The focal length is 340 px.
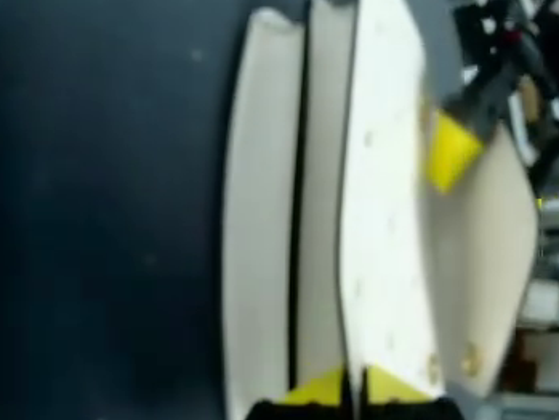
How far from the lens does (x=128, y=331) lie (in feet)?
0.307

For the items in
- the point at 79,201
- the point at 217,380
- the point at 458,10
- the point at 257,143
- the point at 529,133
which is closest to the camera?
the point at 79,201

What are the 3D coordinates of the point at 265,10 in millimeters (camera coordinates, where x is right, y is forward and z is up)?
(-12, 148, 98)

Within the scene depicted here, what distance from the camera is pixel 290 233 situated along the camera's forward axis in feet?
0.451

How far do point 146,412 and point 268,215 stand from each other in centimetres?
8.7

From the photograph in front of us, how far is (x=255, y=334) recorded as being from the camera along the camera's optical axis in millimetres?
126

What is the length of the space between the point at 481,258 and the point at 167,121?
0.167 m

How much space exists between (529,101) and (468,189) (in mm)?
2738

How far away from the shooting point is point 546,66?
13.8cm

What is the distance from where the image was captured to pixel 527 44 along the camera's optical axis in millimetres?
136

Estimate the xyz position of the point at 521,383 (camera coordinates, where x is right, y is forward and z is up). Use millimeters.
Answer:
(2808, 2923, -2088)

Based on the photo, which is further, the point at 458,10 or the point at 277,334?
the point at 458,10

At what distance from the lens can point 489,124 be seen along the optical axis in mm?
158

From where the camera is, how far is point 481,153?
17.1 cm

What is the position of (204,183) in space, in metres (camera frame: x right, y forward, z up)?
(-0.027, 0.121, 0.010)

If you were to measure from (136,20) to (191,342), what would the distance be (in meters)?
0.114

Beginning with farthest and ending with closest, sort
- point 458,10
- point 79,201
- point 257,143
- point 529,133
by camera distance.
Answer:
point 458,10
point 529,133
point 257,143
point 79,201

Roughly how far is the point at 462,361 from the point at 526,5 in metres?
3.288

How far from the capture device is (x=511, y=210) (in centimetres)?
15.3

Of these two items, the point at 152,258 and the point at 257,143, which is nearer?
the point at 152,258

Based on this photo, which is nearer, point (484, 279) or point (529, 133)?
point (484, 279)

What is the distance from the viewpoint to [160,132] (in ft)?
0.359
